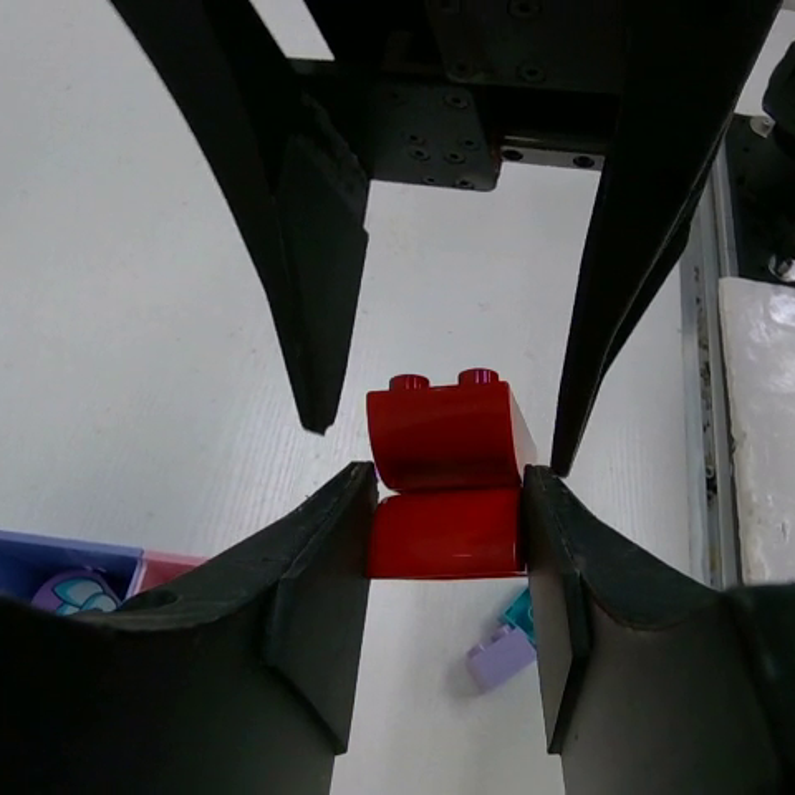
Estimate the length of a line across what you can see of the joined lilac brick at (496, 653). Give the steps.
Actual size ≈ 2.1 cm
Edges: (488, 640), (511, 674)
Apparent size = √((511 - 488)² + (674 - 640)²) = 41 px
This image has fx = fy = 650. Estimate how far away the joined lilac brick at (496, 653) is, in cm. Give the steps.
Depth = focal length × actual size / apparent size = 650 × 2.1 / 41 = 33.3 cm
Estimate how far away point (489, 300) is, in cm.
48.8
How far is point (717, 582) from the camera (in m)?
0.407
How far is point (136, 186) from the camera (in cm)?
49.8
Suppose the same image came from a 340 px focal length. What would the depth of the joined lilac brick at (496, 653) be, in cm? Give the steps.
Depth = focal length × actual size / apparent size = 340 × 2.1 / 41 = 17.4 cm
